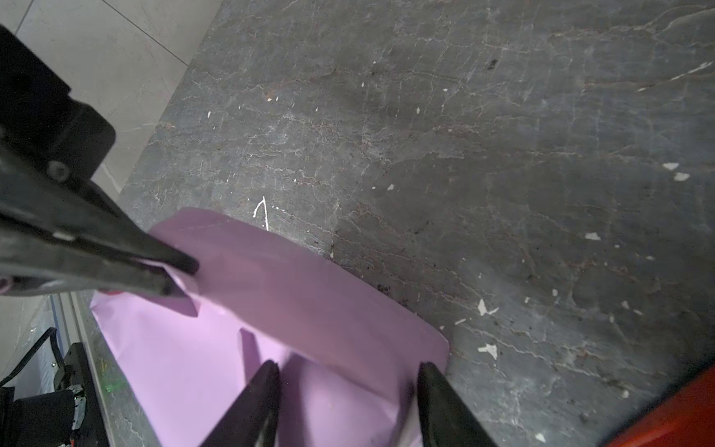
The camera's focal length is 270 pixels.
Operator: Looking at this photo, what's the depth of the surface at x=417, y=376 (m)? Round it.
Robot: ~0.09 m.
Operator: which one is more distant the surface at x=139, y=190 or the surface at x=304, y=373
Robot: The surface at x=139, y=190.
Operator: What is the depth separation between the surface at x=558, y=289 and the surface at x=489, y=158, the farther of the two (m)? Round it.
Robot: ~0.04 m.
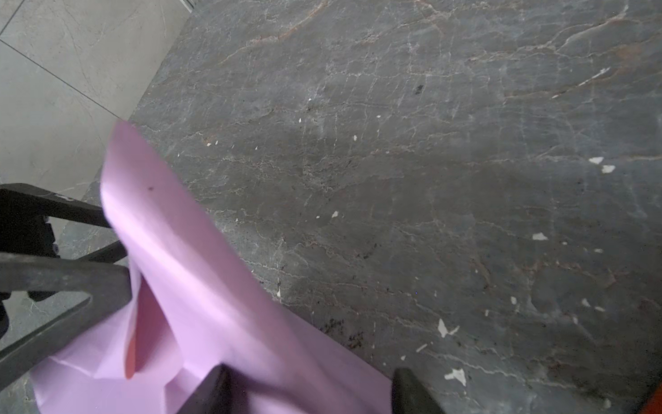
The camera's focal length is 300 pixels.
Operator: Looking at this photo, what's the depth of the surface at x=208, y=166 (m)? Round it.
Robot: ~0.36 m.
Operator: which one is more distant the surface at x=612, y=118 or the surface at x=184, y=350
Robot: The surface at x=612, y=118.
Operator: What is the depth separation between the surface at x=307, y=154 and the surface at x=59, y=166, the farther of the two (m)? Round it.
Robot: ~0.23 m.
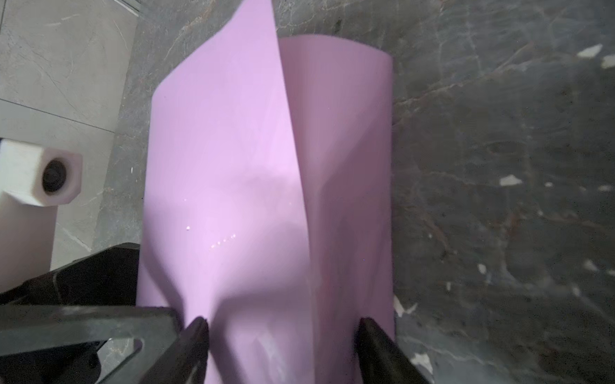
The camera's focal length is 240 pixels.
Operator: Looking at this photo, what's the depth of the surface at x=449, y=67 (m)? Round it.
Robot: ~0.13 m.
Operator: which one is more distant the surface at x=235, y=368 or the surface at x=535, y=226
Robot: The surface at x=535, y=226.
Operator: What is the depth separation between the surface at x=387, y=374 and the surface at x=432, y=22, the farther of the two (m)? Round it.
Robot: ~0.07 m.
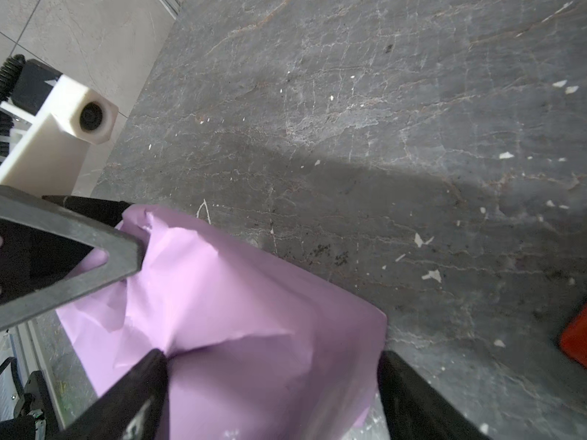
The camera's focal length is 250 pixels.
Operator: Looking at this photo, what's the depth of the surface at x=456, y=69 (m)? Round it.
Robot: ~0.21 m.
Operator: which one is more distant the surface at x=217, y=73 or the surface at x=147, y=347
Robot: The surface at x=217, y=73.
